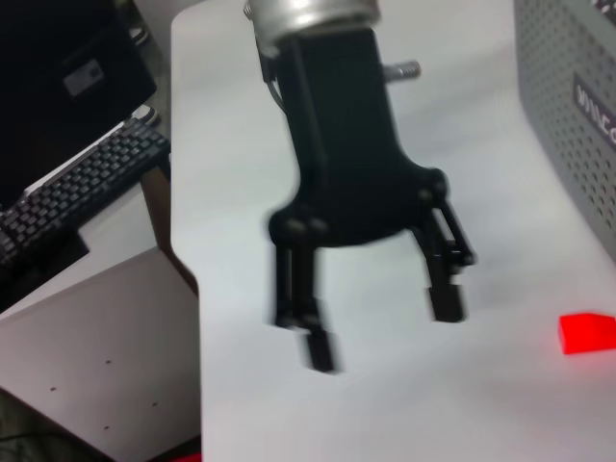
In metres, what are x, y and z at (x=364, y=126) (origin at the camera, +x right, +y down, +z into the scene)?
(0.024, -0.052, 0.284)

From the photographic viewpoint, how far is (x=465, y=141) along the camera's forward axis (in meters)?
0.470

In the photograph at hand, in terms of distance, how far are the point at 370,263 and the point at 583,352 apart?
0.150 meters

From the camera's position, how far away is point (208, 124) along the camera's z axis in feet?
1.935

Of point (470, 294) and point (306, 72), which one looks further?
point (470, 294)

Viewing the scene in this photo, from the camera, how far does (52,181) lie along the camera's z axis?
0.926m

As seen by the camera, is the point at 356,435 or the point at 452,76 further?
the point at 452,76

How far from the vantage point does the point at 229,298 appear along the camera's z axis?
44.4cm

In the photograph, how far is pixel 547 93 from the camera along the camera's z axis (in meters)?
0.384

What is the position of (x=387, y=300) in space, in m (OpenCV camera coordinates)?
(0.050, 0.046, 0.401)

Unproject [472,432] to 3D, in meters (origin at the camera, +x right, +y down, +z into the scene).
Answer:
(0.089, 0.112, 0.332)

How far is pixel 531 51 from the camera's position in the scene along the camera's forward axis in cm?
39.2

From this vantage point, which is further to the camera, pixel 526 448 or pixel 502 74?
pixel 502 74

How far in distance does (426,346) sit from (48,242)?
0.666 meters

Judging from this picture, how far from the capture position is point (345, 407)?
1.191 feet

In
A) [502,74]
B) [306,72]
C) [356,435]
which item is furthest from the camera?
[502,74]

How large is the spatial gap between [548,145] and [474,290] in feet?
0.385

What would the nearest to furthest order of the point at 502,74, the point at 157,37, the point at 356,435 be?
the point at 356,435 → the point at 502,74 → the point at 157,37

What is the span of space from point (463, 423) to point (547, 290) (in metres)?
0.102

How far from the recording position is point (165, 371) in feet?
3.351

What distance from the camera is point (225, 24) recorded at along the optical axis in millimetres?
701

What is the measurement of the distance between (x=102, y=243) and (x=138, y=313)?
0.406ft

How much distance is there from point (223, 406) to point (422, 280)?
0.519 ft
